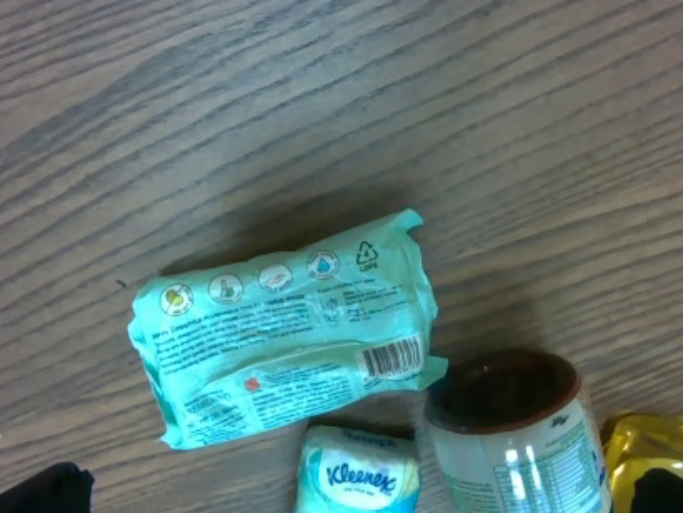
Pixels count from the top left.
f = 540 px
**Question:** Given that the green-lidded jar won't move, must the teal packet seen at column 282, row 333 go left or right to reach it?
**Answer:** Right.

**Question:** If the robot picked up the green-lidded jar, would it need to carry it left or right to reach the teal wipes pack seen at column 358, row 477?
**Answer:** Left.

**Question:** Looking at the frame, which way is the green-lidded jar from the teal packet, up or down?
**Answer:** Down.

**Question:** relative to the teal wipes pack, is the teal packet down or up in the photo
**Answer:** Up.

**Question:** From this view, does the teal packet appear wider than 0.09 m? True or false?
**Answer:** False.

